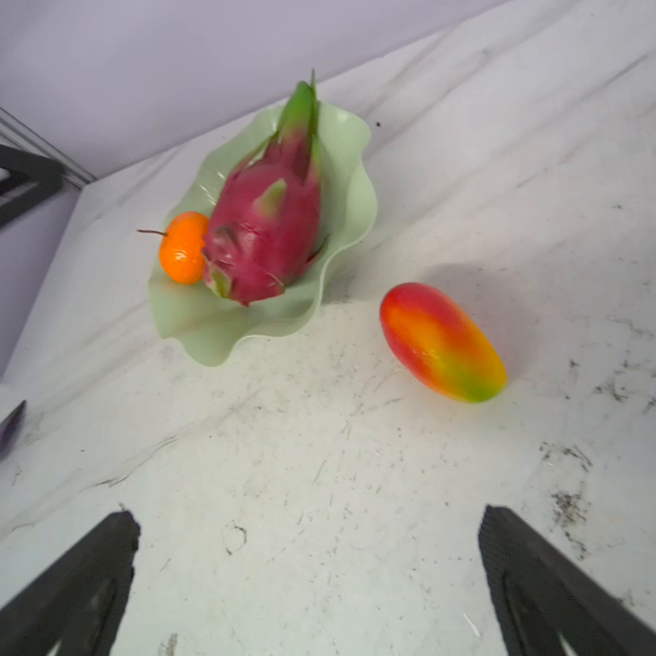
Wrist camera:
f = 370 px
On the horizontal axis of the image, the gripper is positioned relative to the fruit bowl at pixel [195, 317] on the right.
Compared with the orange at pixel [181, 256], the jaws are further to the right in the image.
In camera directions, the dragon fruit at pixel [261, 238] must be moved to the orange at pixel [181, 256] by 7.5 cm left, 0.4 cm down and 5.1 cm forward.
